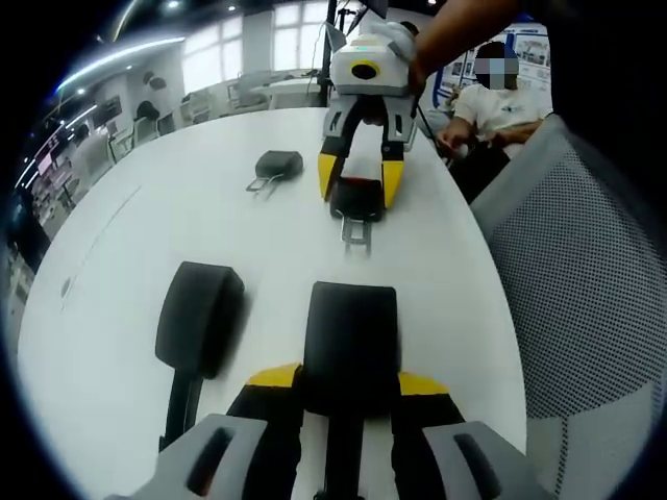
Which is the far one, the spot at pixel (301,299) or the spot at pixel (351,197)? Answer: spot at pixel (351,197)
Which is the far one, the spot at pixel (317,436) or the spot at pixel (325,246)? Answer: spot at pixel (325,246)
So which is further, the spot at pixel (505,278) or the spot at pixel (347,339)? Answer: spot at pixel (505,278)
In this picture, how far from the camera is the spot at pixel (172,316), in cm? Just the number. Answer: 10.6
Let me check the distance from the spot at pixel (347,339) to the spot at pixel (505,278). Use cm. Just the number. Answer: 19.5
